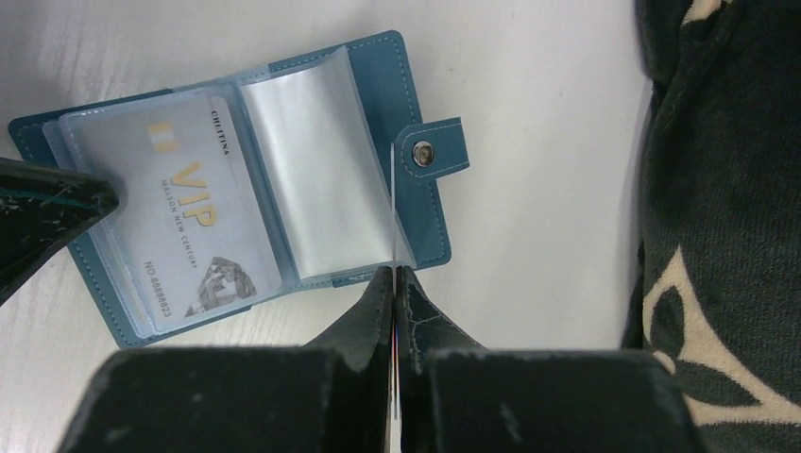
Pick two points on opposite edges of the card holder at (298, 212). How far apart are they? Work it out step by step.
Actual span ≈ 10.0 cm
Edge pixels: (223, 78), (275, 297)
Span in pixels = √((275 − 223)² + (297 − 78)²) = 225 px
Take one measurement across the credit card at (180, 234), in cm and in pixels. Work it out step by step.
Actual span ≈ 9.3 cm
Edge pixels: (140, 102), (206, 317)
Span in pixels = √((206 − 140)² + (317 − 102)²) = 225 px
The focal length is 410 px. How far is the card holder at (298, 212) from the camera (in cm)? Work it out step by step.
Distance = focal length × actual span / span in pixels = 410 × 10.0 / 225 = 18.2 cm
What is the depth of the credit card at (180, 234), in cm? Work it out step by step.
Distance = focal length × actual span / span in pixels = 410 × 9.3 / 225 = 16.9 cm
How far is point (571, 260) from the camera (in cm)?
28.2
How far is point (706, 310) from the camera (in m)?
0.244
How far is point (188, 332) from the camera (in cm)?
19.5
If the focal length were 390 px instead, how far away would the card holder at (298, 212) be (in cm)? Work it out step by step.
Distance = focal length × actual span / span in pixels = 390 × 10.0 / 225 = 17.3 cm
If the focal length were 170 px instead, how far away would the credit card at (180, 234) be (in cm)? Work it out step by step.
Distance = focal length × actual span / span in pixels = 170 × 9.3 / 225 = 7.0 cm
